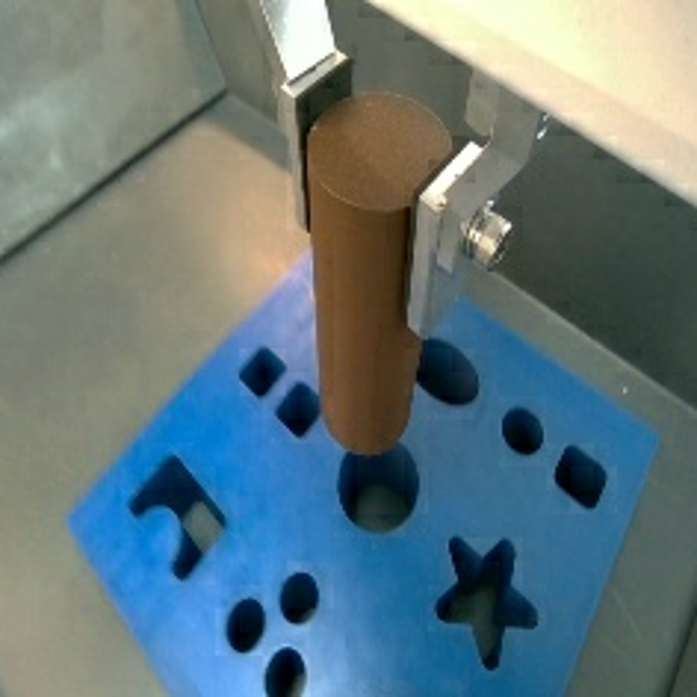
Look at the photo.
Along the viewing direction, how far away is point 137,163 (cm)? Answer: 48.3 cm
Along the viewing direction, how far away is point 577,595 (cm)? Answer: 21.3 cm
Along the viewing direction, how far away is point 296,500 (cm)? Answer: 24.3 cm
Along the viewing direction, how far away is point 240,296 (cm)? Answer: 38.5 cm
Along the viewing direction, how far away is point 237,202 (cm)? Answer: 44.4 cm
